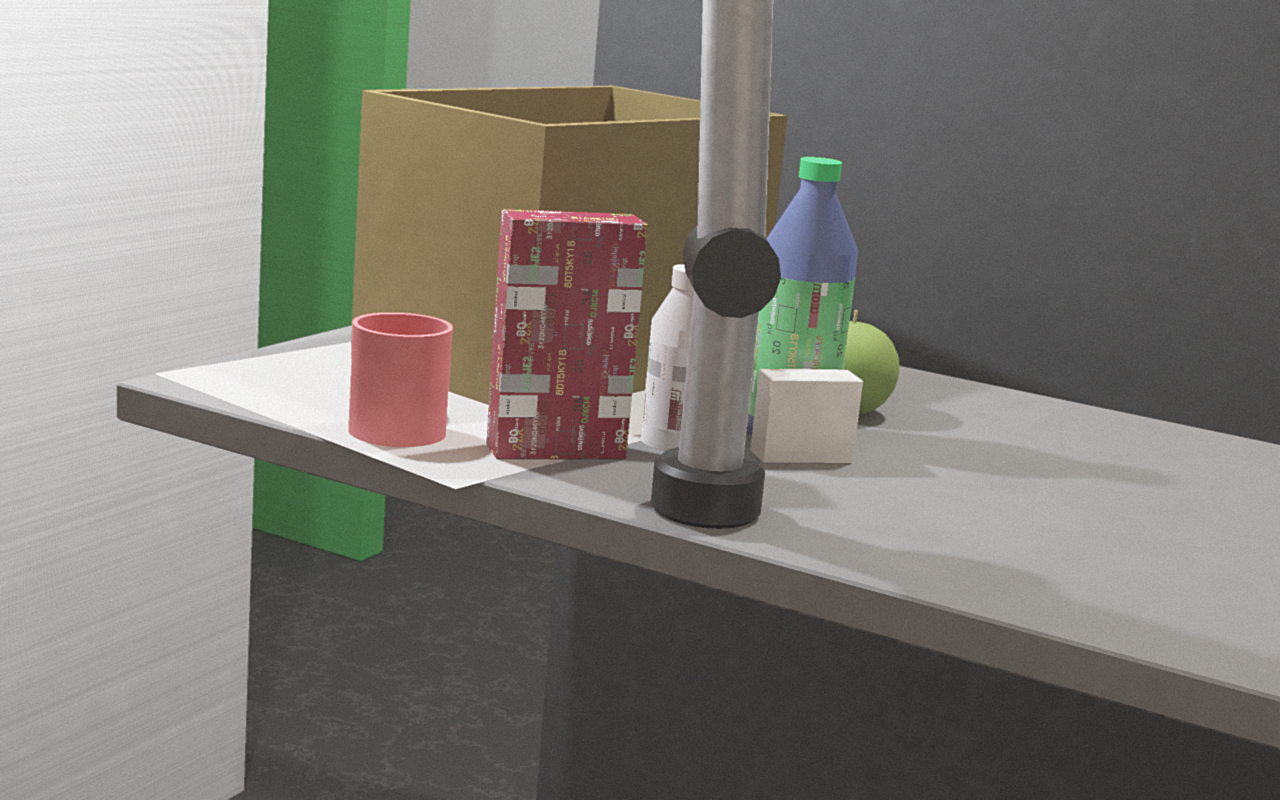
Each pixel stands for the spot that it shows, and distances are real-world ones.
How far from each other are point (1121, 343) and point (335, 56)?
58.94 inches

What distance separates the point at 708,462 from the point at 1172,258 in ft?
2.212

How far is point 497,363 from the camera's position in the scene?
3.977 ft

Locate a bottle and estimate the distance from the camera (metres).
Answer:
(808, 281), 1.280 metres

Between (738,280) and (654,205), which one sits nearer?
(738,280)

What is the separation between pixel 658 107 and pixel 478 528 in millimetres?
1630

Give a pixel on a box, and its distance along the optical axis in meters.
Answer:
(806,416), 1.261 meters

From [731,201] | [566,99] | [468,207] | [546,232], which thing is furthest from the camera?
[566,99]

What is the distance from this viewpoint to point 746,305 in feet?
3.548

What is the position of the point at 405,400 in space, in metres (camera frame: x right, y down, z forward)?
(-0.163, 0.000, 1.215)

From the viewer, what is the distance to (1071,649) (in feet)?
3.239

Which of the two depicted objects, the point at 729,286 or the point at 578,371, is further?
the point at 578,371

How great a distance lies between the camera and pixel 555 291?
3.914 ft

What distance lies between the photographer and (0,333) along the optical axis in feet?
5.420

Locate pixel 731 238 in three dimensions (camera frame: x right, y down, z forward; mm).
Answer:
(56, -99, 1069)

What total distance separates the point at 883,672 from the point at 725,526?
761 millimetres

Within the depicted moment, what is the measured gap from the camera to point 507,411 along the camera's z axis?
120.8cm

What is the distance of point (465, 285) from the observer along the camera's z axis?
4.405ft

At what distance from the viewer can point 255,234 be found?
193.9 centimetres
